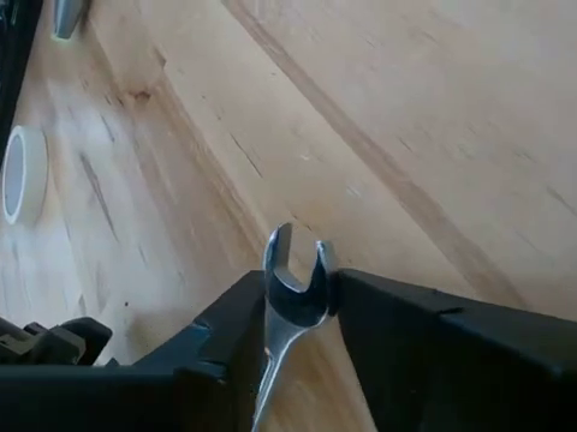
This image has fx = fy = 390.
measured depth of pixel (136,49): 24.0 cm
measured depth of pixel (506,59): 9.7 cm
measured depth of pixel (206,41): 18.8 cm
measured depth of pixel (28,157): 35.2 cm
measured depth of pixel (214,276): 17.3 cm
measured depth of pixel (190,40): 19.7 cm
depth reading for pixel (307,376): 13.4 cm
